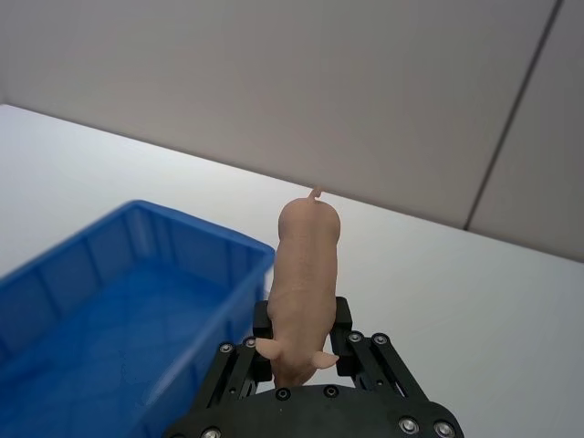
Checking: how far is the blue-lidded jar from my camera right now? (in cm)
Blue-lidded jar not found.
Can you see a pale pink pig?
Yes.
